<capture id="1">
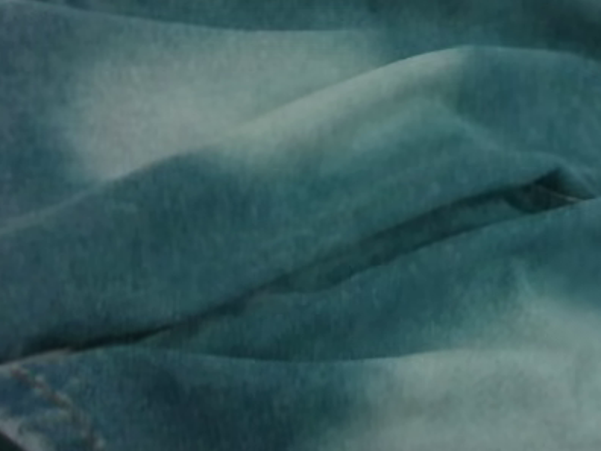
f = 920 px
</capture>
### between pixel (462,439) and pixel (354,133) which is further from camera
pixel (354,133)

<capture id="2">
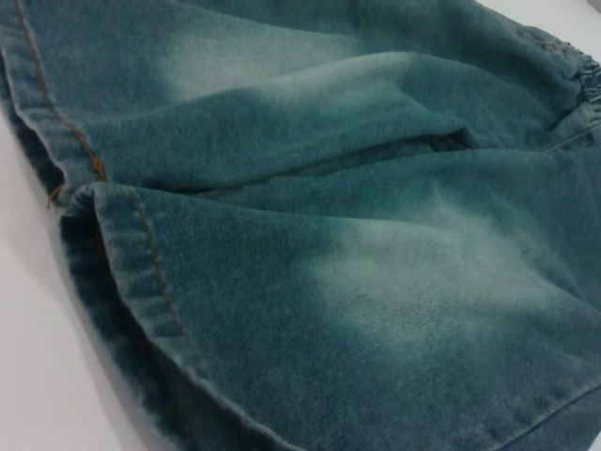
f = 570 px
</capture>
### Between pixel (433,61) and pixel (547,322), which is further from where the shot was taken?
pixel (433,61)

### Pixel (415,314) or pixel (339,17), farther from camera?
pixel (339,17)

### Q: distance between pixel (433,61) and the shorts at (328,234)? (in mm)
214

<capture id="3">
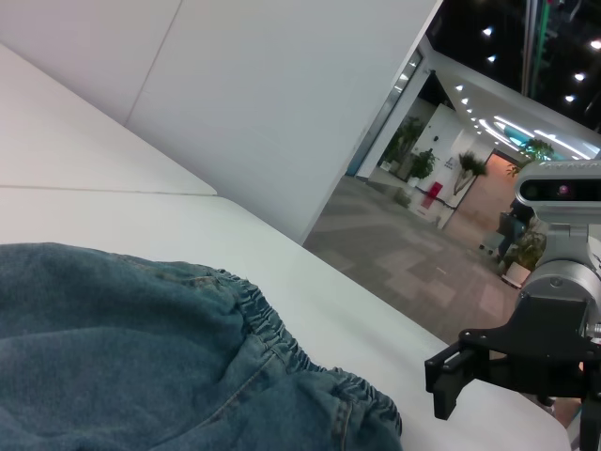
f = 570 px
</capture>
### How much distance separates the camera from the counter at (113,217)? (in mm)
588

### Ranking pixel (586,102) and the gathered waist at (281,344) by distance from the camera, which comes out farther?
pixel (586,102)

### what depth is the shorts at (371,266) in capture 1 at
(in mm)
310

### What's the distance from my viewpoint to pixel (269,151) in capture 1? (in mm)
312

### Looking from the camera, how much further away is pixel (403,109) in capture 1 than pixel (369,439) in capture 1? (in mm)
106

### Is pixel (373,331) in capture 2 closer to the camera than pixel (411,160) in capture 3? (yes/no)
yes

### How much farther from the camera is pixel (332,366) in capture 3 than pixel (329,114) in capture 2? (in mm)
198

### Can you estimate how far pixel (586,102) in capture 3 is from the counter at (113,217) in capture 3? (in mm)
5472

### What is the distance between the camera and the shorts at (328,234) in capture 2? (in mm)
266

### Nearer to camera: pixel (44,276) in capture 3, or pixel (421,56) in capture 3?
pixel (44,276) in capture 3

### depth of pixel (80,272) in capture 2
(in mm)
215

